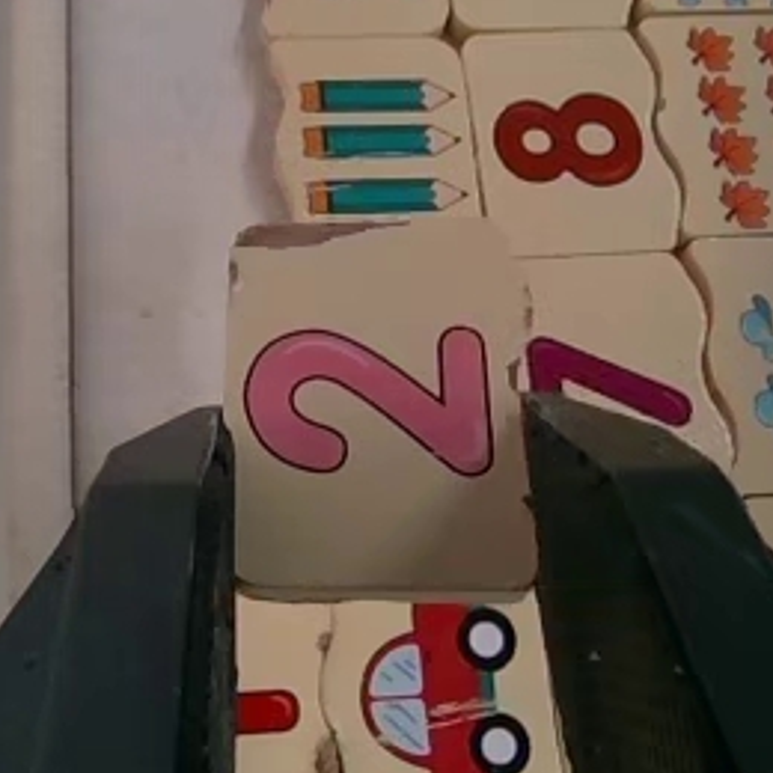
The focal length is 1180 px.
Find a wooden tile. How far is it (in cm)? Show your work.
Position in the image: (575, 176)
Endpoints: (479, 155), (652, 130)
Size in the image = √((652 − 479)² + (155 − 130)²) = 175 px
Physical size ≈ 2.6 cm
Depth = focal length × physical size / size in the image = 1180 × 2.6 / 175 = 17.5 cm
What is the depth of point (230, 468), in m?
0.094
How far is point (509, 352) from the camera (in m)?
0.101
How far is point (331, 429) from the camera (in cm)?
9.8
